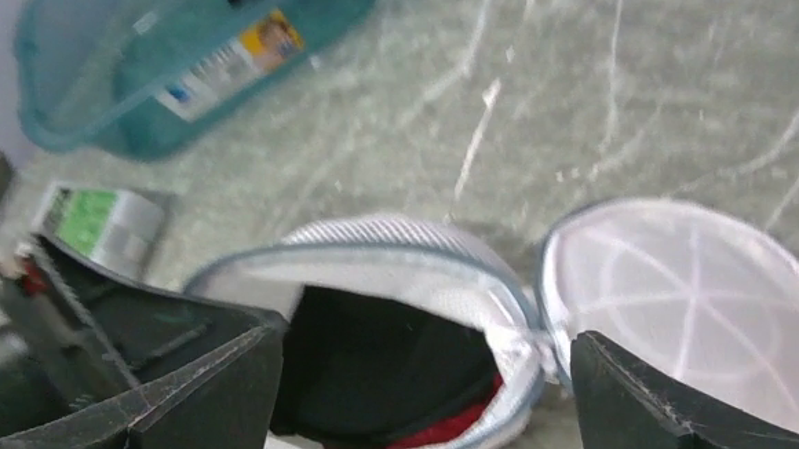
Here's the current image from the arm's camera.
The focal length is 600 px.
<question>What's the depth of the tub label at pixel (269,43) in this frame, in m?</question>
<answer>0.489 metres.</answer>
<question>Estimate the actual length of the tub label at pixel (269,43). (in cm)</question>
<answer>12.4 centimetres.</answer>
